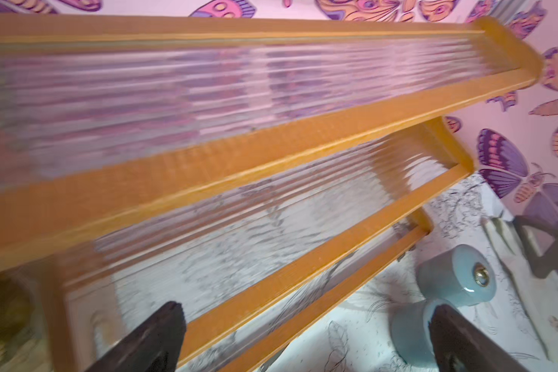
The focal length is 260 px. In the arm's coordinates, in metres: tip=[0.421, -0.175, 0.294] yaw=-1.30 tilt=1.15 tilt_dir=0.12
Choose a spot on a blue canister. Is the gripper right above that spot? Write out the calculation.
Blue canister: pixel (456, 278)
Spot straight below the gripper: (235, 362)
Error right in the image ~ 0.295 m
Error up in the image ~ 0.095 m
Image right, in the arm's axes = (cos(yaw), sin(yaw)) = (cos(-1.30), sin(-1.30)) = (0.267, -0.964)
Image up, in the arm's axes = (-sin(yaw), cos(yaw)) = (0.964, 0.267)
Move = error right * image right + error up * image up = 0.295 * (0.267, -0.964) + 0.095 * (0.964, 0.267) = (0.170, -0.259) m
Goal = tip + move = (0.421, -0.175) + (0.170, -0.259) = (0.591, -0.434) m
Distance to move = sqrt(0.170**2 + (-0.259)**2) = 0.310 m
Lined up (within 0.02 m)? 0.310 >= 0.02, so no
